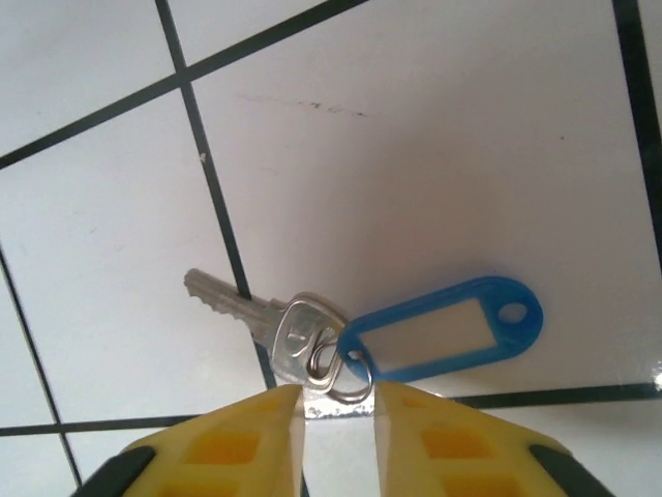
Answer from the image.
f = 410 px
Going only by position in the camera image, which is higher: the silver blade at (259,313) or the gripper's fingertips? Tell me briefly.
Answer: The silver blade at (259,313) is higher in the camera image.
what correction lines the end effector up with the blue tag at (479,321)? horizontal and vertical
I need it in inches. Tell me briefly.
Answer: Move 1.3 inches to the right and 0.6 inches up.
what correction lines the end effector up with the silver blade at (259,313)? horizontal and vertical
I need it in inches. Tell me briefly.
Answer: Move 0.9 inches to the left and 0.2 inches up.
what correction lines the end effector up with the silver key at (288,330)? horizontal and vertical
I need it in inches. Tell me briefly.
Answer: Move 0.6 inches to the left and 0.1 inches up.
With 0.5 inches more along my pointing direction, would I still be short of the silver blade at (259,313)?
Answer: Yes.
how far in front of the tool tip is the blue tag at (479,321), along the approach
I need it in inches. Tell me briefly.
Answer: Close to 0.4 inches.
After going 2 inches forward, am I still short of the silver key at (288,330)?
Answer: No.
